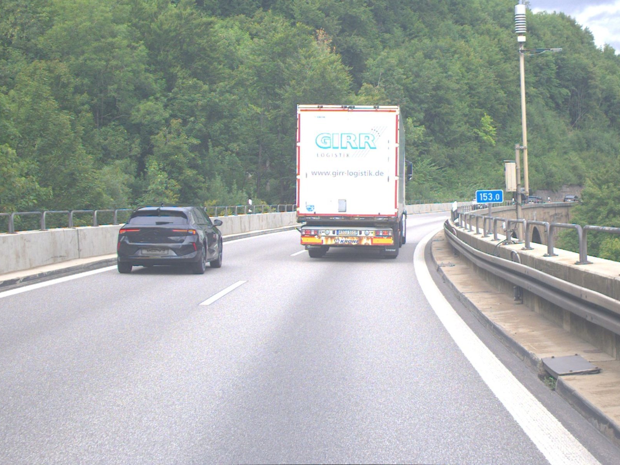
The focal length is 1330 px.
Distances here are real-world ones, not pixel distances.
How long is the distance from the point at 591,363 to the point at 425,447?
3423mm

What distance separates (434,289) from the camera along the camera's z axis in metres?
22.9

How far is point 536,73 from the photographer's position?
2034cm

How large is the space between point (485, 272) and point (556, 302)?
1024 cm

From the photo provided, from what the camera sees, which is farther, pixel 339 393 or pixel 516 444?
pixel 339 393

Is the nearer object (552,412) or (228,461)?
(228,461)

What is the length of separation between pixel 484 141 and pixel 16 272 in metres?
9.57

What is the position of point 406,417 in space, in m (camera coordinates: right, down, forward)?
(0.69, 1.31, 9.50)

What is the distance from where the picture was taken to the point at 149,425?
363 inches

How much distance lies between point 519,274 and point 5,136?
14.7 metres

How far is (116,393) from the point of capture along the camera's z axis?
10.5 metres

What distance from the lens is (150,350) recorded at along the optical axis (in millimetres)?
13545

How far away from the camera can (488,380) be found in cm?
1127

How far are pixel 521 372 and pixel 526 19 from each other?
31.0 feet

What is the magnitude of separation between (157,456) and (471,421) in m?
2.51

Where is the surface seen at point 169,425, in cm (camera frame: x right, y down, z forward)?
(-96, 131, 911)

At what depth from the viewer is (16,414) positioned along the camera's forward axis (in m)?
9.56

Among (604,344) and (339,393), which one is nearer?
(339,393)

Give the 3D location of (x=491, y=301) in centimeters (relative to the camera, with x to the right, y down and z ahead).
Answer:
(253, 95, 1844)

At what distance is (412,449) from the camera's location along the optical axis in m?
8.32

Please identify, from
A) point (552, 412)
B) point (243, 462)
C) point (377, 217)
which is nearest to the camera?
point (243, 462)

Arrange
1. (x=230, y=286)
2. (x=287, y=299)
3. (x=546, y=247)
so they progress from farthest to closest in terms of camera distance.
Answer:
(x=230, y=286), (x=287, y=299), (x=546, y=247)

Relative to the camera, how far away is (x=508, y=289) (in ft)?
68.1
